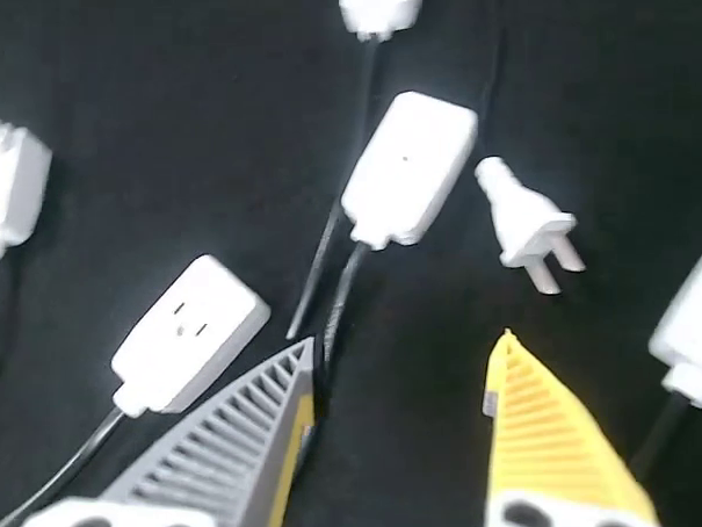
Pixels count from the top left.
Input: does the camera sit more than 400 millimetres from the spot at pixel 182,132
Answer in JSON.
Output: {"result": false}
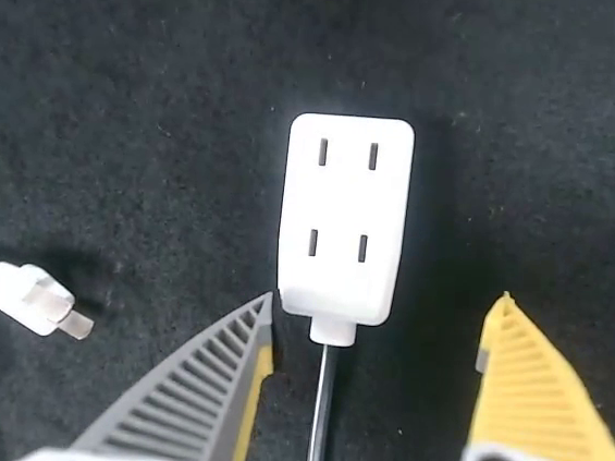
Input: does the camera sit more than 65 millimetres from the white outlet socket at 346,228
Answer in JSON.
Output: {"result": true}
